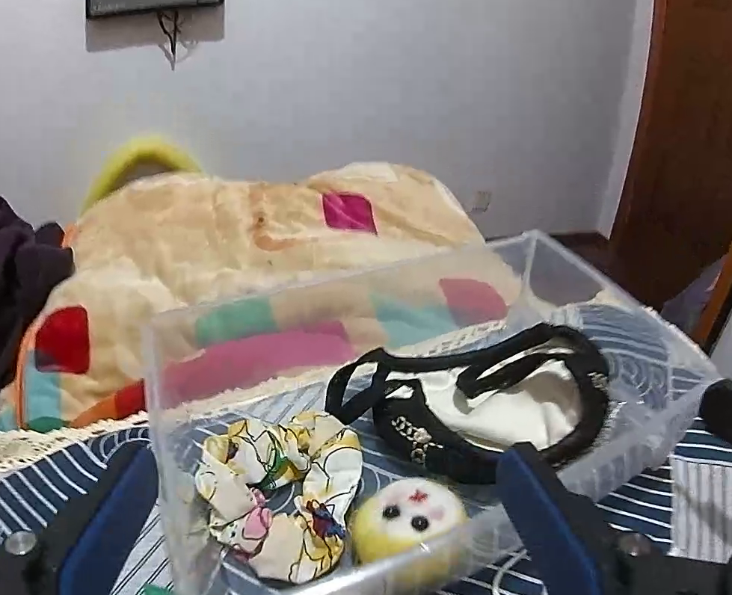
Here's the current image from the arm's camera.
### Tell me the distance from the viewpoint to the spot at pixel (37, 257). [millimetres]
502

### Compare the spot at pixel (502, 431) with the spot at pixel (455, 98): which one is closer to the camera?
spot at pixel (502, 431)

### Need depth of the spot at pixel (72, 4) from the camera. [millimetres]
925

### What distance is the spot at pixel (25, 54) from the camera at in millimetres?
933

### what depth is the spot at pixel (466, 407) at
[millimetres]
228

### Need depth of the spot at pixel (390, 140) from the camera. [millimetres]
1581

